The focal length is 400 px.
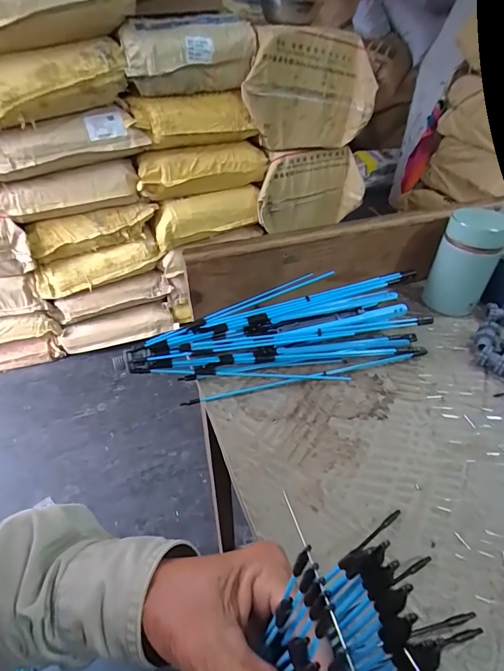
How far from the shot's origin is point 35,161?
3.437 ft

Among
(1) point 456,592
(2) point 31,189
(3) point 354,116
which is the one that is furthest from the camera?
(3) point 354,116

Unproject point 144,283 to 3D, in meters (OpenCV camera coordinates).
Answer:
(-0.377, -0.181, 1.388)

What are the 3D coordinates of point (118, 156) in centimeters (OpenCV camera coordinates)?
(-39.2, -52.6, 116.5)

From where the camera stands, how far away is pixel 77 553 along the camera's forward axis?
0.24 meters

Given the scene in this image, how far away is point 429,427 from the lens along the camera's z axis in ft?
1.20

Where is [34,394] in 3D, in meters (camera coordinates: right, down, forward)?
(-0.736, 0.199, 1.344)

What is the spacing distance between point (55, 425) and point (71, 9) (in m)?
1.09

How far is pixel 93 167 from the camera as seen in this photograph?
1152 millimetres

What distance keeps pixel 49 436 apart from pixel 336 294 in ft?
3.65

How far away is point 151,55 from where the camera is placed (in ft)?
3.42

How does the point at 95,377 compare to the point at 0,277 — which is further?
the point at 95,377

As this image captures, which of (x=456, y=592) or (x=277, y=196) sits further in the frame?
(x=277, y=196)

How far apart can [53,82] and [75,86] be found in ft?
0.17

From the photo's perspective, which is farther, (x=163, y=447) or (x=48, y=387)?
(x=48, y=387)

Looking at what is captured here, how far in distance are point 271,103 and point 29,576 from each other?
124.5 centimetres

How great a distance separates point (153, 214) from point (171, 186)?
11.8 cm

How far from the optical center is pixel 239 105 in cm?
125.3

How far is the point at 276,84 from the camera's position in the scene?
1.15 meters

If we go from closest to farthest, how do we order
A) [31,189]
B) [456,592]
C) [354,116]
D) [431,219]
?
[456,592] < [431,219] < [31,189] < [354,116]

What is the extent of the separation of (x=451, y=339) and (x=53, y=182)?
1.13 m

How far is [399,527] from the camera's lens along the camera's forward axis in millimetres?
296

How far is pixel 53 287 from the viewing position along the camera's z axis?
1.29 m
